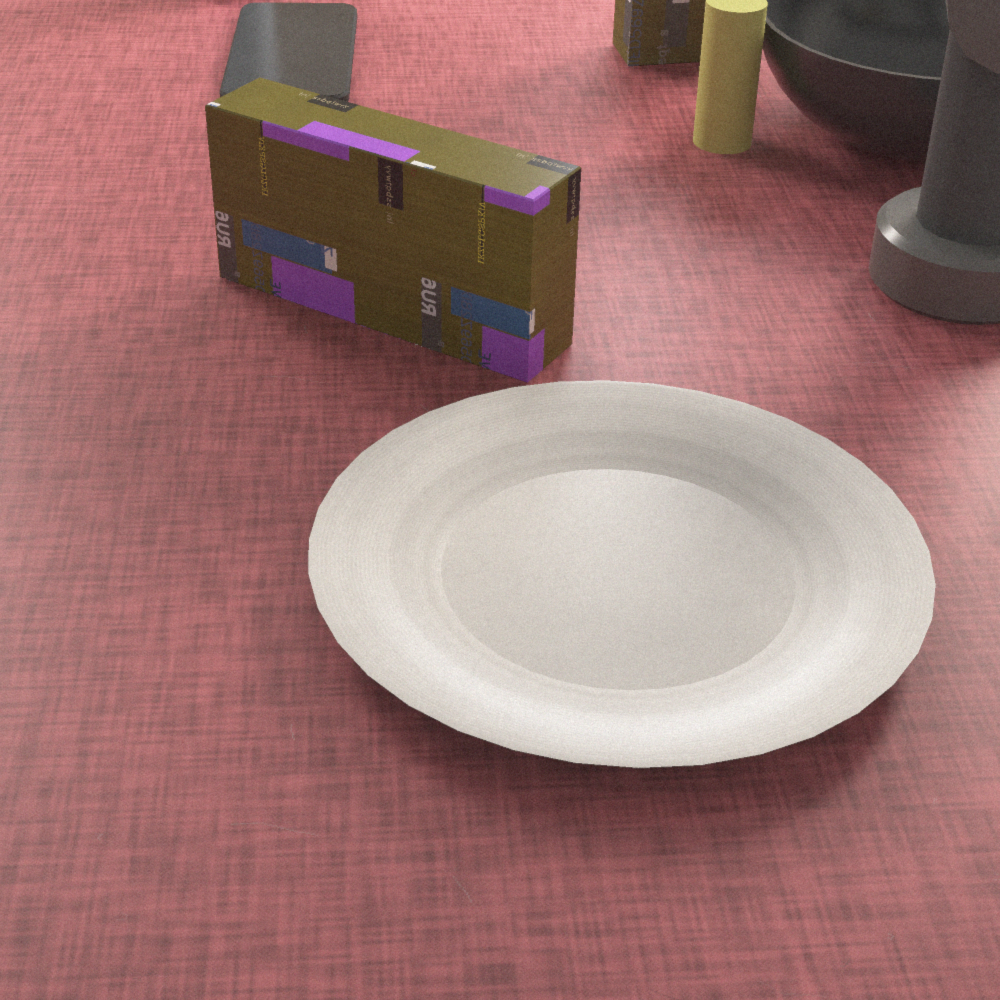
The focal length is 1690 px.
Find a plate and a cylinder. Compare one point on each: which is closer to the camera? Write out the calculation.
Plate: pixel (621, 573), depth ≈ 65.5 cm
Cylinder: pixel (729, 75), depth ≈ 95.0 cm
Depths: 65.5 < 95.0
Answer: plate
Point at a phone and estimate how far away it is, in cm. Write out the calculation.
Pixel: (294, 47)
Edges: (231, 47), (353, 52)
Apparent size = sqrt((353 - 231)^2 + (52 - 47)^2) = 122 px
Physical size ≈ 7.8 cm
Depth = focal length * physical size / apparent size = 1690 * 7.8 / 122 = 108.0 cm
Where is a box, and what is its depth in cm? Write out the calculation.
Pixel: (396, 225)
Edges: (211, 179), (575, 280)
Apparent size = sqrt((575 - 211)^2 + (280 - 179)^2) = 378 px
Physical size ≈ 18.5 cm
Depth = focal length * physical size / apparent size = 1690 * 18.5 / 378 = 82.7 cm
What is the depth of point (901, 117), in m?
0.911
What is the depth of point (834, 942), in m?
0.517
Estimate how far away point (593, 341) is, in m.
0.804
